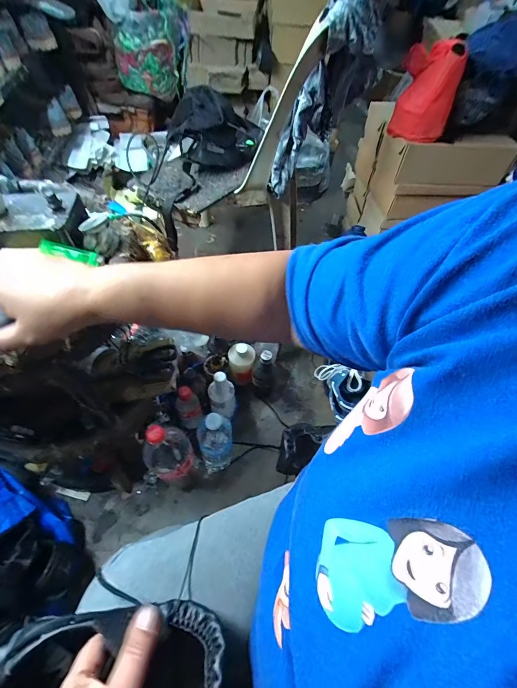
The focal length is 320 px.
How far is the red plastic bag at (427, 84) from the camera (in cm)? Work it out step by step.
Endpoints: (444, 39), (414, 142)
Real span ≈ 27.4 cm
Span in the image = √((444 − 414)² + (142 − 39)²) = 107 px
Distance = focal length × real span / span in the image = 320 × 27.4 / 107 = 81.9 cm
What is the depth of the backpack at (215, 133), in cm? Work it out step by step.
Endpoints: (175, 107), (252, 159)
Real span ≈ 25.3 cm
Span in the image = √((252 − 175)² + (159 − 107)²) = 93 px
Distance = focal length × real span / span in the image = 320 × 25.3 / 93 = 87.1 cm
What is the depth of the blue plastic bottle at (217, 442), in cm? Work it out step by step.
Endpoints: (210, 412), (222, 470)
Real span ≈ 13.7 cm
Span in the image = √((222 − 210)² + (470 − 412)²) = 59 px
Distance = focal length × real span / span in the image = 320 × 13.7 / 59 = 74.3 cm
